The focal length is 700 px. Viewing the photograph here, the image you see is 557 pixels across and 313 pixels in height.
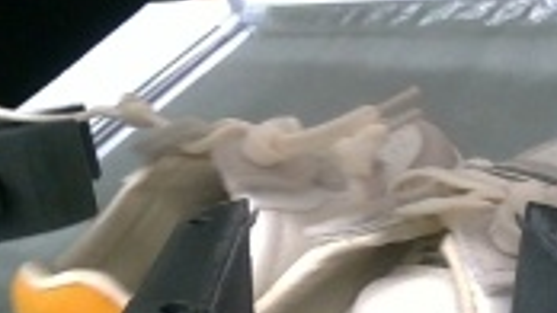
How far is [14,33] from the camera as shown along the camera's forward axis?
1.000 m

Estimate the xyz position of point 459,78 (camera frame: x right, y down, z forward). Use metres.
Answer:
(0.081, -0.034, 0.310)

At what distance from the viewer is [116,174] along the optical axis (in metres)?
0.361

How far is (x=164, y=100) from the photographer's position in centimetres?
41.2

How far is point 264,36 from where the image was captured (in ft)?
1.437

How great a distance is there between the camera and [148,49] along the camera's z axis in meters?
0.494

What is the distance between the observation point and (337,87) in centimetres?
34.5

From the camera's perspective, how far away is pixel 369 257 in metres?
0.141

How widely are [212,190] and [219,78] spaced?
236 millimetres

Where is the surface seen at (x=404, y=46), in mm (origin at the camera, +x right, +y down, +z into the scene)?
(64, -55, 354)

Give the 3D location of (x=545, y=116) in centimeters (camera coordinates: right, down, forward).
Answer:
(10.2, -1.5, 26.3)

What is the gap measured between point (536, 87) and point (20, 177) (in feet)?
0.682

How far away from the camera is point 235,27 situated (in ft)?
1.521

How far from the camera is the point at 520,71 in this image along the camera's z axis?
0.294 meters
